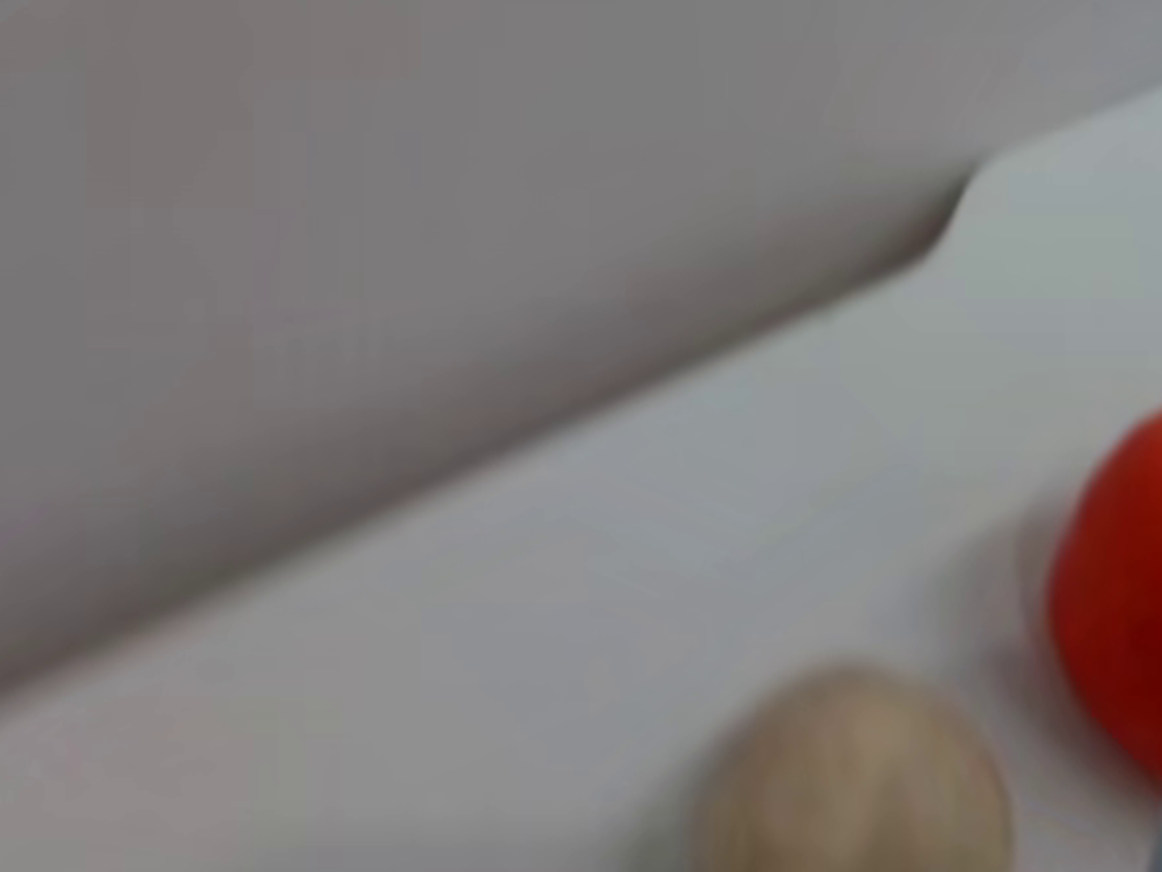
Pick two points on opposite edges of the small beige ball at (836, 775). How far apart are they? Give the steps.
True size ≈ 5.6 cm
Edge pixels: (702, 775), (1003, 775)
Apparent size = 1003 − 702 = 301 px
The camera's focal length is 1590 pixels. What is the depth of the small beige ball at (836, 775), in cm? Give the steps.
Depth = focal length × true size / apparent size = 1590 × 5.6 / 301 = 29.6 cm
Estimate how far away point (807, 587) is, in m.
0.367
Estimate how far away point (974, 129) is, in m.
0.461
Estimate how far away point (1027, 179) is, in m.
0.475
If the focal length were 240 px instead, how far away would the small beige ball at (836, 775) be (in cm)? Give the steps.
Depth = focal length × true size / apparent size = 240 × 5.6 / 301 = 4.5 cm
